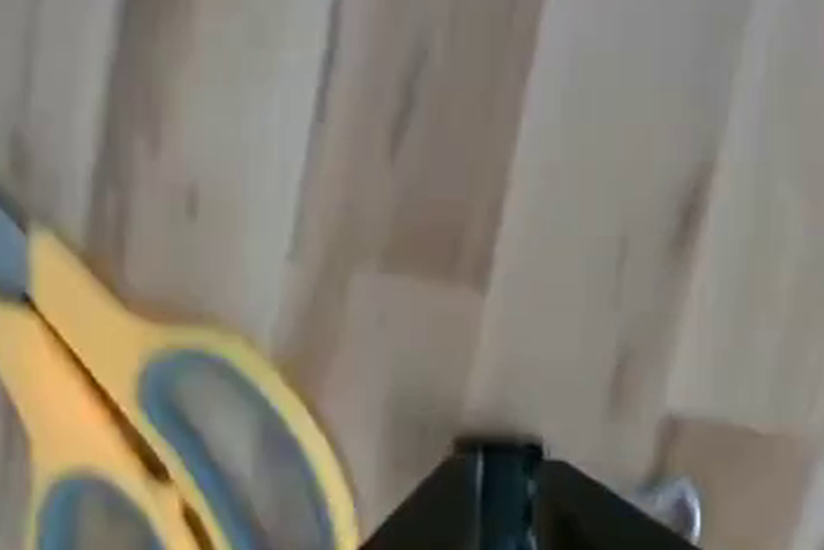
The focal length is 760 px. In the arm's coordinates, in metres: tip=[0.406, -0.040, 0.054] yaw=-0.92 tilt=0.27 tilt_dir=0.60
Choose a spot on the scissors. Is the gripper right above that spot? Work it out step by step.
Scissors: pixel (127, 476)
Where the gripper would land: (486, 415)
Error right in the picture ≈ -0.079 m
Error up in the picture ≈ -0.013 m
Picture right, in the arm's axes = (cos(yaw), sin(yaw)) = (cos(-0.92), sin(-0.92)) = (0.606, -0.796)
Picture up, in the arm's axes = (-sin(yaw), cos(yaw)) = (0.796, 0.606)
Move = error right × picture right + error up × picture up = -0.079 × (0.606, -0.796) + (-0.013) × (0.796, 0.606) = (-0.058, 0.055) m
Target = tip + move = (0.406, -0.040) + (-0.058, 0.055) = (0.348, 0.015) m
Distance to move = √((-0.058)² + 0.055²) = 0.080 m
Lined up (within 0.02 m)? 0.080 ≥ 0.02, so no
